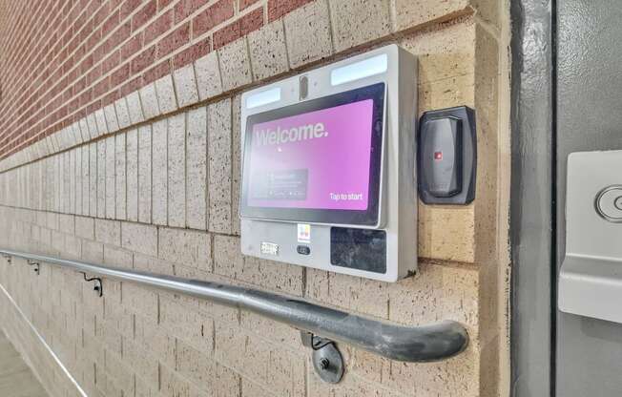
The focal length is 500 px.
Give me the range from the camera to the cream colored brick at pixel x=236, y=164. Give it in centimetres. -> 102.1 cm.
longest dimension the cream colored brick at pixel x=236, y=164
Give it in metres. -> 0.279 m.
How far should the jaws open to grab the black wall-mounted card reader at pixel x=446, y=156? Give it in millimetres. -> 78 mm.
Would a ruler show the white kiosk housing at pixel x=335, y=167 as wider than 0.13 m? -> Yes.
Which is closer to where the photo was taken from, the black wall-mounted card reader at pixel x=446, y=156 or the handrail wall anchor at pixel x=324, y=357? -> The black wall-mounted card reader.
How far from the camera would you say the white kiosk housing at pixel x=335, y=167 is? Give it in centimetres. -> 73.7 cm.
